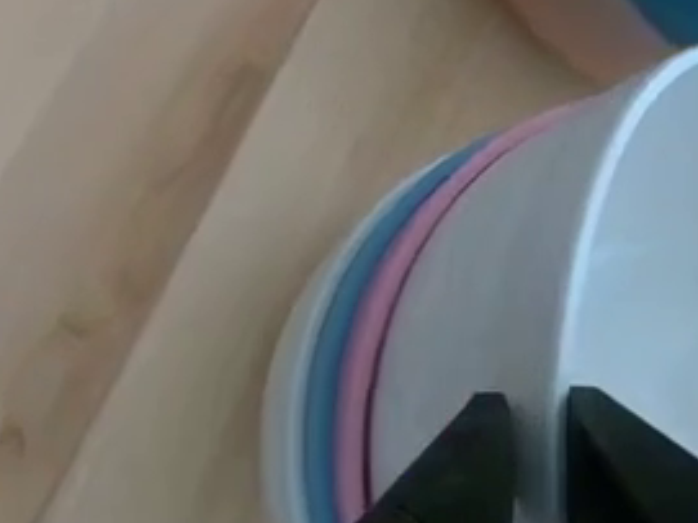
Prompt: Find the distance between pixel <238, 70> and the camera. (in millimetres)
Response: Roughly 414 millimetres

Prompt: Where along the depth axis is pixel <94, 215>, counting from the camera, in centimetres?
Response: Roughly 37.3 centimetres

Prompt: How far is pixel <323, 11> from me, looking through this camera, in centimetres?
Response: Roughly 26.9 centimetres

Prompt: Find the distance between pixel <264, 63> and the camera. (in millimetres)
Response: Roughly 421 millimetres

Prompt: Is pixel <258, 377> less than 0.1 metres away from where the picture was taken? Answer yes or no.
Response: No

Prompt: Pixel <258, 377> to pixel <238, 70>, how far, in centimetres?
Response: Roughly 21.4 centimetres

